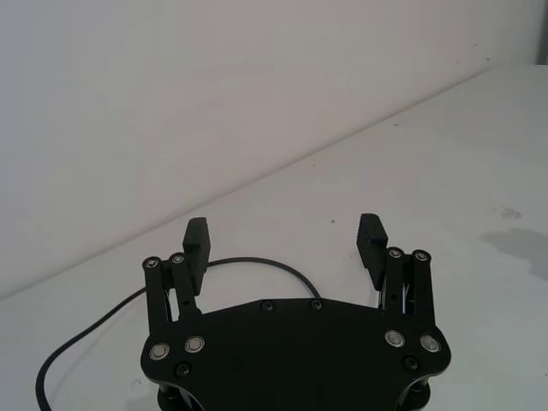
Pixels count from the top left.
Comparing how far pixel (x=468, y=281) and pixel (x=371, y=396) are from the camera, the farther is pixel (x=468, y=281).
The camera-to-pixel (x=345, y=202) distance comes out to 46.5 cm.
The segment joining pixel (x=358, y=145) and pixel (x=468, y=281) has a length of 35.0 cm.
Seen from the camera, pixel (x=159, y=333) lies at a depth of 11.6 cm.
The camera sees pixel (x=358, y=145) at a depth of 61.7 cm.
